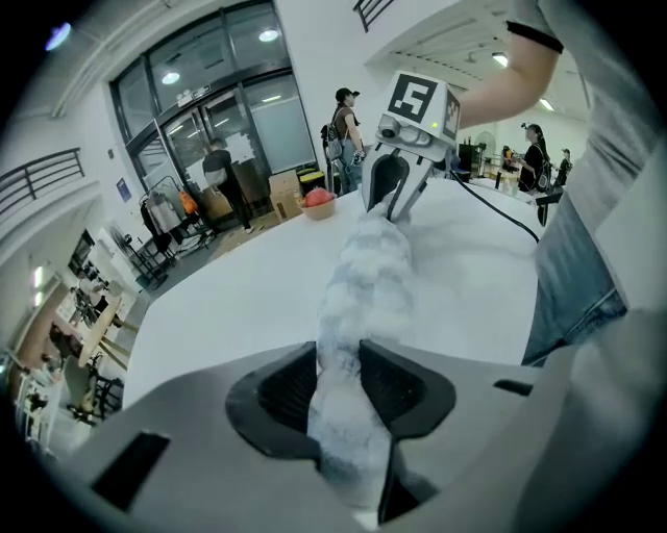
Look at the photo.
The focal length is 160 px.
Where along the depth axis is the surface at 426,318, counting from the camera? approx. 172 mm
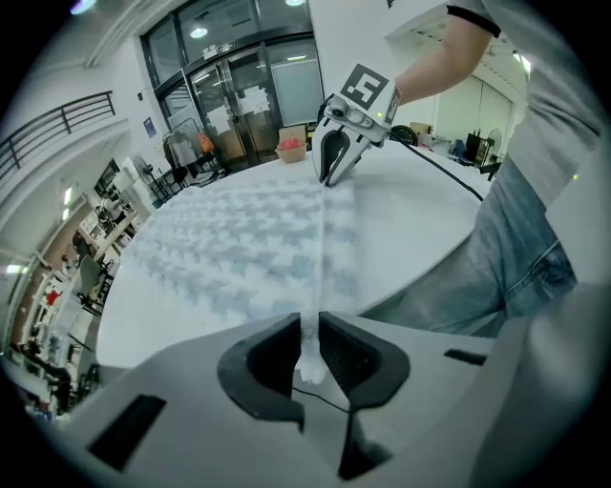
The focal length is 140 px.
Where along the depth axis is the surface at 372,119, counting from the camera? approx. 166 mm
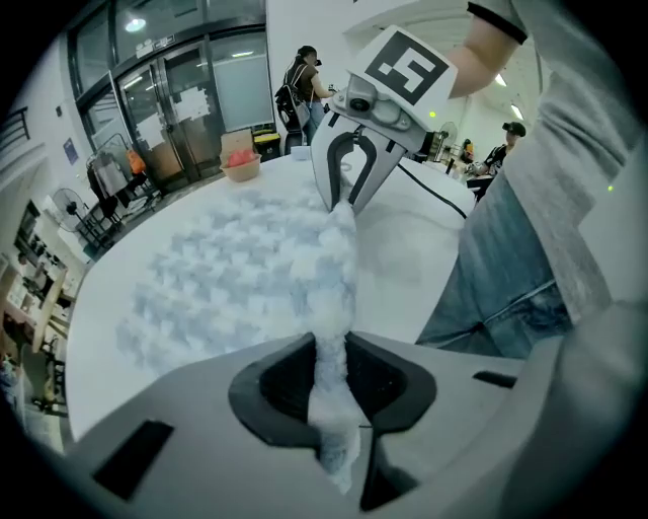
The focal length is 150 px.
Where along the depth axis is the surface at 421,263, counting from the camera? approx. 204 mm
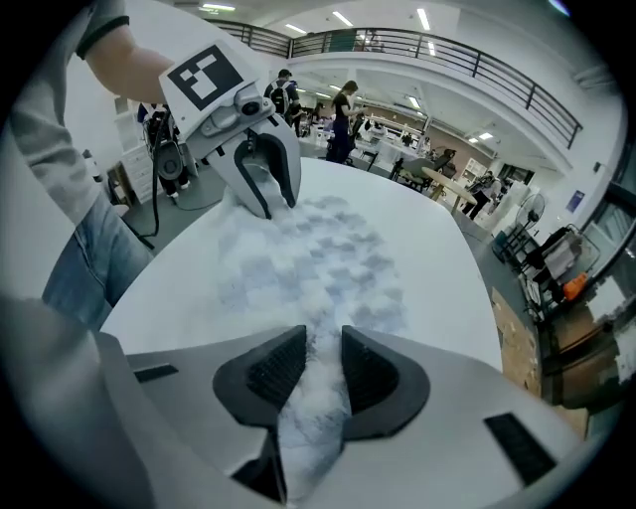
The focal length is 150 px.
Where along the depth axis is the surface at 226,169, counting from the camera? approx. 136 mm
